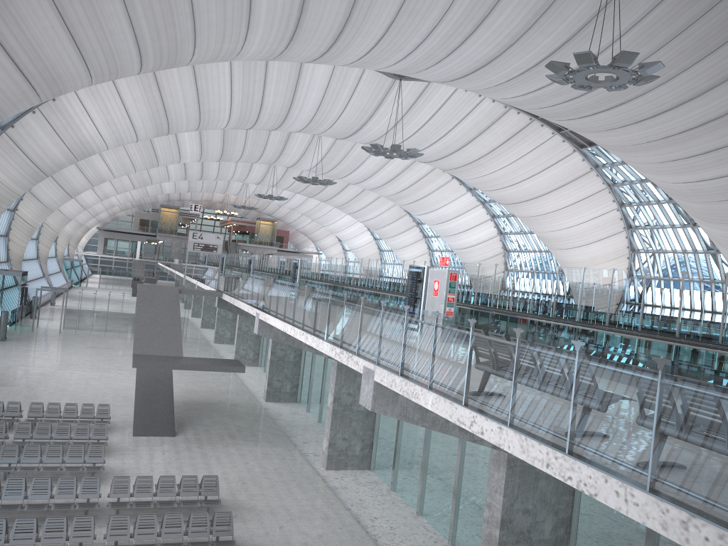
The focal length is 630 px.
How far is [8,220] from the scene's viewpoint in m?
53.1

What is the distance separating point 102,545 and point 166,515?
1592mm

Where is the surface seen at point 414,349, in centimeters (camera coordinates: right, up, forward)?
(72, -110, 908)

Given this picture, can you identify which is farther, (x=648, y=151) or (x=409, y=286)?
(x=648, y=151)

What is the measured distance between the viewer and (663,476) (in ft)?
15.7

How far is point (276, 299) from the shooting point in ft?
57.9

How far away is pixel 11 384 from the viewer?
2765cm

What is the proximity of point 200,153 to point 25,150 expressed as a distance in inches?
930

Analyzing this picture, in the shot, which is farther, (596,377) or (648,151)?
(648,151)

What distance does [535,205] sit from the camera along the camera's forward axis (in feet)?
171

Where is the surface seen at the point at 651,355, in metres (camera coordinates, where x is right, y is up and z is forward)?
(5.02, -1.43, 11.00)

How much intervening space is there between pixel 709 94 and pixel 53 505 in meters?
31.5

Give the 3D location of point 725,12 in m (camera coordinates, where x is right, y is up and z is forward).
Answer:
(14.88, 10.73, 25.95)

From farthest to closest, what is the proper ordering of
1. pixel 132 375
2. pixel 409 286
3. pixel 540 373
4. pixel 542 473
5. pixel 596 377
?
pixel 132 375 > pixel 409 286 > pixel 542 473 > pixel 540 373 > pixel 596 377

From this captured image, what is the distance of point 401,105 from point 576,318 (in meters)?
30.9

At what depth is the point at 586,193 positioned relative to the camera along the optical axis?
1945 inches

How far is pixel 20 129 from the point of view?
35.9 meters

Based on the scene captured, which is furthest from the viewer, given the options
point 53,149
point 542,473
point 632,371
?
point 53,149

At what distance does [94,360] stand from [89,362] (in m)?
0.84

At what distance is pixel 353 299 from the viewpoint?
11699 millimetres

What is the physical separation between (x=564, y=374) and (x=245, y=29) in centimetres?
2285

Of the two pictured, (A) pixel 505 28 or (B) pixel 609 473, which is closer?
(B) pixel 609 473

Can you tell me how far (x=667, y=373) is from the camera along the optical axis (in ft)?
15.9
